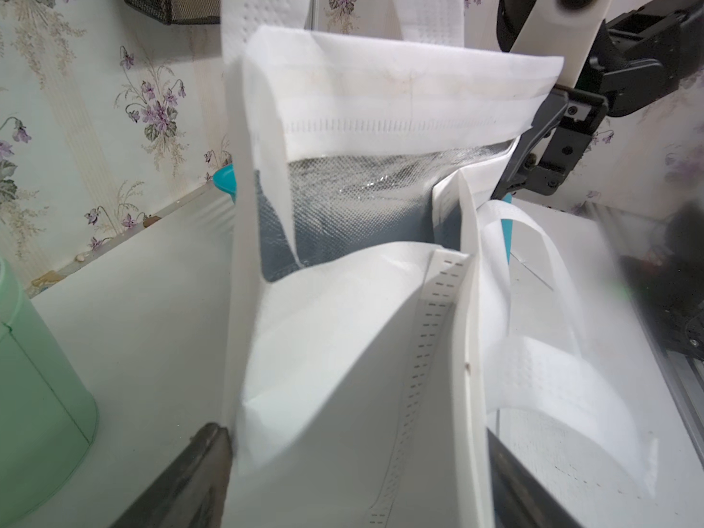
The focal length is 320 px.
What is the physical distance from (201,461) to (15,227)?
0.447 metres

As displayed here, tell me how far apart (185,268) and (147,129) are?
22.2 centimetres

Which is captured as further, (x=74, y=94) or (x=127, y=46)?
(x=127, y=46)

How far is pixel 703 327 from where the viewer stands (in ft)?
1.505

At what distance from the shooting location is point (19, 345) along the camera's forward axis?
18.4 centimetres

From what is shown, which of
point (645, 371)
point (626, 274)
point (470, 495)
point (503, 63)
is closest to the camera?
point (470, 495)

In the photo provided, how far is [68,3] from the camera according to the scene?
1.125 ft

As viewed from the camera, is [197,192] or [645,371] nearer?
[645,371]

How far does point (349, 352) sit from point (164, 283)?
1.220 ft

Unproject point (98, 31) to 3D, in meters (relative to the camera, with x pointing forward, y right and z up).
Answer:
(0.378, -0.307, 0.264)

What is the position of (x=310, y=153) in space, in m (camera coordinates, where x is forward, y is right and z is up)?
(0.099, -0.013, 0.032)

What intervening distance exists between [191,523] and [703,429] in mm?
516

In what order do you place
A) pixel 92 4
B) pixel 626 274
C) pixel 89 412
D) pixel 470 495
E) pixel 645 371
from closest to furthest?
1. pixel 470 495
2. pixel 89 412
3. pixel 92 4
4. pixel 645 371
5. pixel 626 274

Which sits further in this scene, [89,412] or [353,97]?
[89,412]

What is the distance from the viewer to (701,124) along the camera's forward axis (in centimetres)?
62.9

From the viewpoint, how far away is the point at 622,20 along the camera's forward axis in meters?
0.282

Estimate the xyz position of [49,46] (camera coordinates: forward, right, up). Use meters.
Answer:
(0.339, -0.330, 0.222)

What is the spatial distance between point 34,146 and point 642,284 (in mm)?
868

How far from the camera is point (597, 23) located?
0.185m

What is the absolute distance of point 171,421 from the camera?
0.281 metres

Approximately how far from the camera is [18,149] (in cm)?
33.9

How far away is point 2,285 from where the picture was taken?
173 millimetres

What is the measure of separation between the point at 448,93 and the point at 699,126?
2.777 feet
